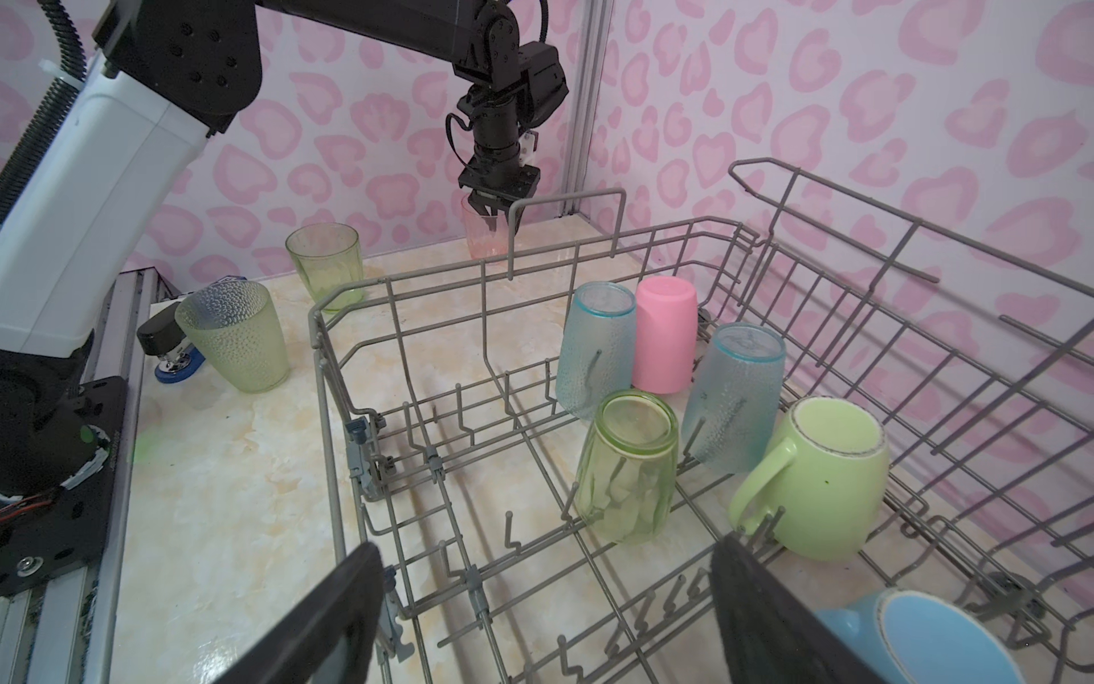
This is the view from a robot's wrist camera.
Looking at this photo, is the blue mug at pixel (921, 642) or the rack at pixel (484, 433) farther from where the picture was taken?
The rack

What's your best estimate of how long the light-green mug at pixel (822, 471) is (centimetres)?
Approximately 11.8 cm

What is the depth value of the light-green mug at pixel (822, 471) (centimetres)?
Approximately 26.7 cm

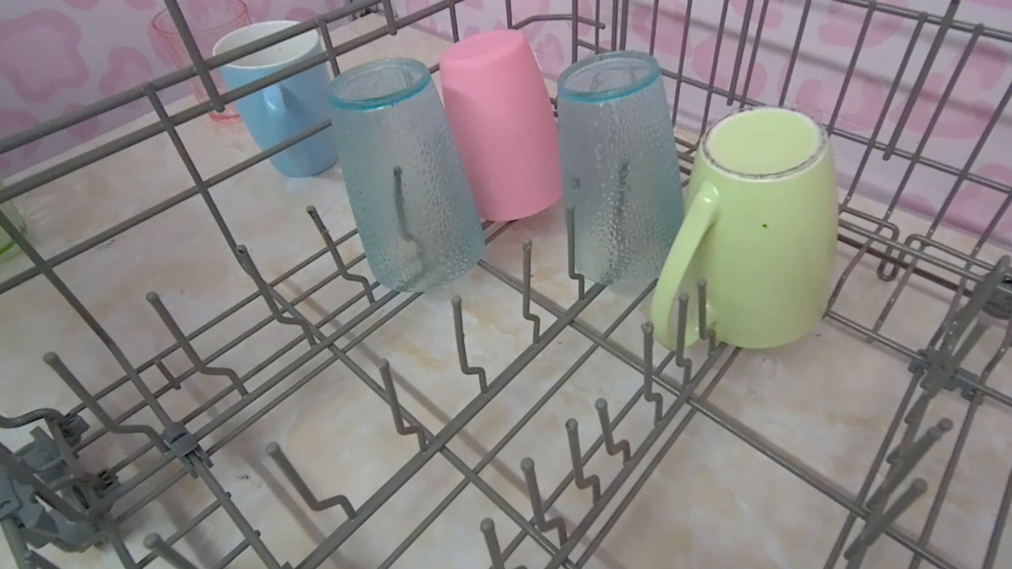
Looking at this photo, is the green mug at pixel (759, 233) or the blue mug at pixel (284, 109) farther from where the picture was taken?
The blue mug

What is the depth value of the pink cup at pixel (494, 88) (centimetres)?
Approximately 35.9 cm

